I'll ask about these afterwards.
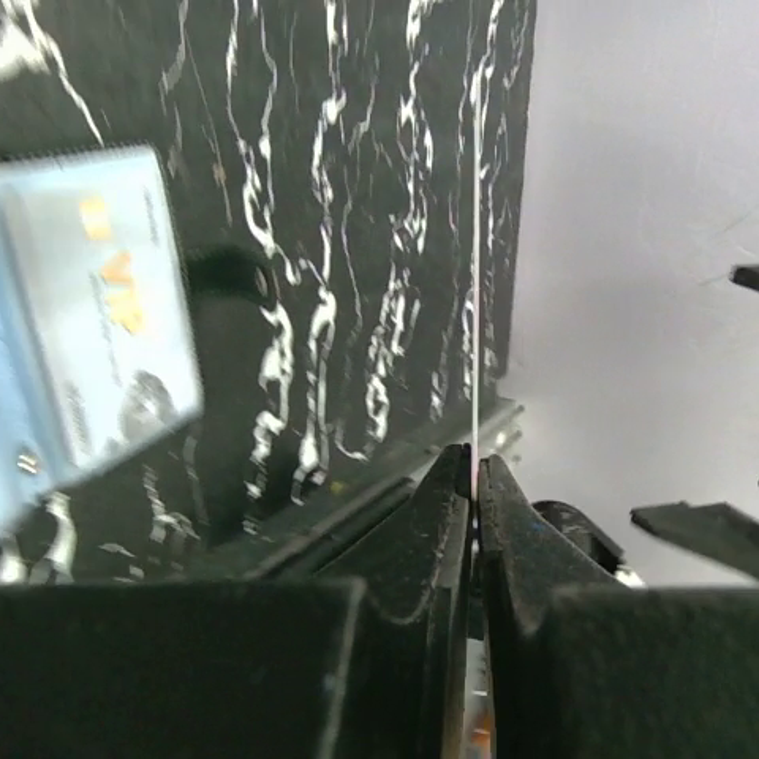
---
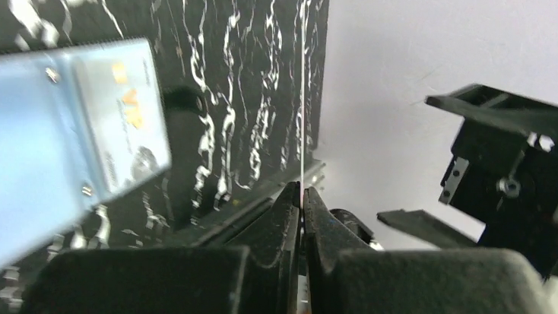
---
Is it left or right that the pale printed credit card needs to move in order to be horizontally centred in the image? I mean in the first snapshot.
Right.
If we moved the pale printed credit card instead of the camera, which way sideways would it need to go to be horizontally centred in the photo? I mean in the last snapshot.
Right.
